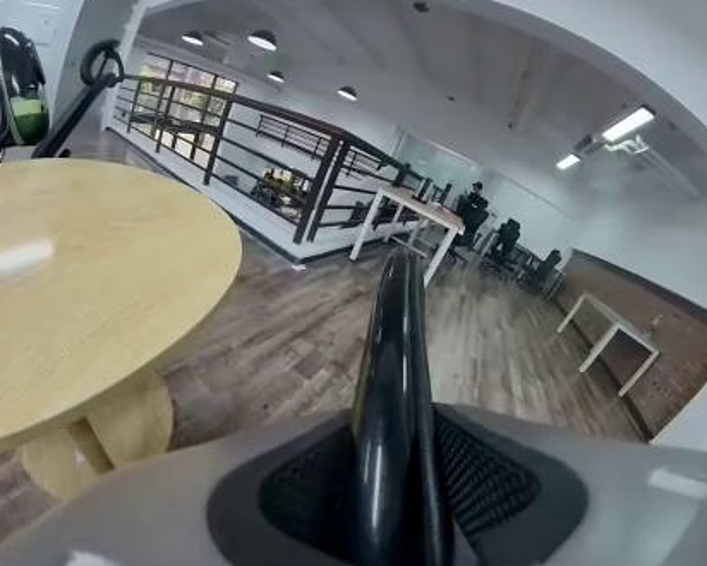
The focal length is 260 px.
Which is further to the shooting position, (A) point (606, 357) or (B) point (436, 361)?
(A) point (606, 357)

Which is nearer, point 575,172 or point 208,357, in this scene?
point 208,357

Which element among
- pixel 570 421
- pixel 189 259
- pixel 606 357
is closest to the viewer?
pixel 189 259

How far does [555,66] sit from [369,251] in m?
3.90

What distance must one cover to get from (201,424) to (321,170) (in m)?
1.63

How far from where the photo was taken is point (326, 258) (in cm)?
223.3

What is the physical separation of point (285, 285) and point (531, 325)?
3.11 meters

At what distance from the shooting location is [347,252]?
254.1 centimetres

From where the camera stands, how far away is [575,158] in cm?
348.7

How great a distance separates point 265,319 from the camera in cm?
129.9

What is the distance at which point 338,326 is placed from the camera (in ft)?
4.86

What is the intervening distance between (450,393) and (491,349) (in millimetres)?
896

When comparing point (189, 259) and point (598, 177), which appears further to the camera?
point (598, 177)

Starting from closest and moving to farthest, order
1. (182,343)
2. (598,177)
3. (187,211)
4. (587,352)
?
(182,343) < (187,211) < (587,352) < (598,177)

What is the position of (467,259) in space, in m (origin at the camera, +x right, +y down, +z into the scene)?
(2.244, -0.469, 4.777)

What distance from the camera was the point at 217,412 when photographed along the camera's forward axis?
800mm

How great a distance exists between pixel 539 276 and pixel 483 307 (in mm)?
3321

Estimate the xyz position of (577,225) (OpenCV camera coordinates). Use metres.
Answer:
(4.949, -1.327, 4.432)

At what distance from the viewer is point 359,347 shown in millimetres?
1388

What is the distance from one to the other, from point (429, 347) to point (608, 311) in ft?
8.78

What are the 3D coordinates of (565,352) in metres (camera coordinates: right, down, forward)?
(2.647, 0.898, 2.555)

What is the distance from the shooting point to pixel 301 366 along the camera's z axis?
1131mm

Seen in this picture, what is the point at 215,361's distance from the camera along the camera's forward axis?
97.7 cm
